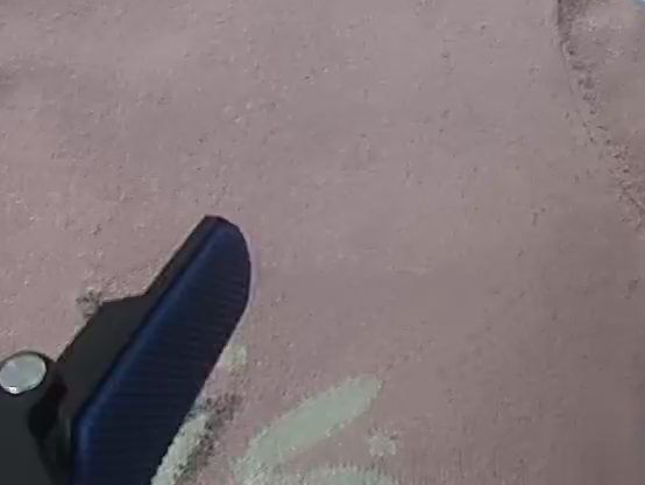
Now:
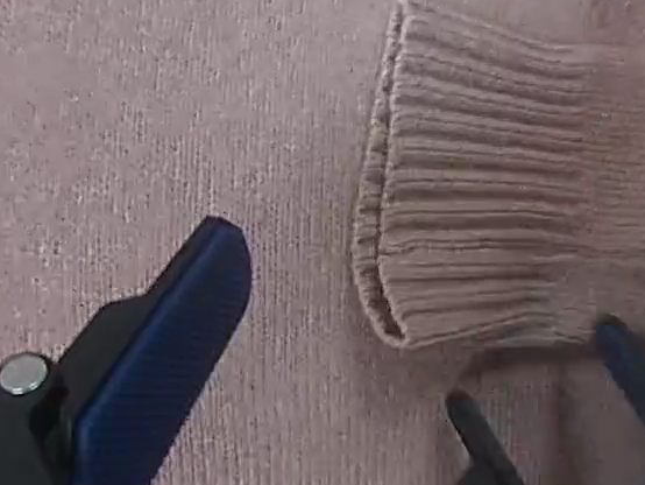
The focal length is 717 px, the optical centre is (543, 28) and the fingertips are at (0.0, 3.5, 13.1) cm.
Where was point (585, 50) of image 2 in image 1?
[565, 71]
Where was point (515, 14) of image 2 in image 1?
[511, 51]
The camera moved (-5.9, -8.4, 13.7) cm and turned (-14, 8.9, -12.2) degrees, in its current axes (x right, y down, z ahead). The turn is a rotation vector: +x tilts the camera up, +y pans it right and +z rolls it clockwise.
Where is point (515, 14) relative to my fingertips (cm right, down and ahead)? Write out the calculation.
In image 1: (511, 51)
Lens distortion: small
With the camera's turn undone = (511, 51) rotated by (14, -8.9, 12.2) degrees = (411, -147)
Disparity in y = -147 - 14 = -161 px
Pixels from centre = -147 - 28 = -175 px
Depth = (focal length × move down - pixels from centre × move ahead) / disparity = (717 × (-8.4) - (-175) × 13.7) / (-161) = (-6022.8 - (-2397.5)) / (-161) = -3625.3 / (-161) = 22.5 cm
Right of the camera = (x - centre x) × depth / focal length = (515 - 543) × 22.5 / 717 = -0.9 cm
Down from the camera = (y - centre y) × depth / focal length = (14 - 28) × 22.5 / 717 = -0.4 cm
Offset = (right, down, depth) - fingertips = (-0.9, -0.4, 22.5) - (0.0, 3.5, 13.1) = (-0.9, -3.9, 9.4) cm
Between the fingers? no
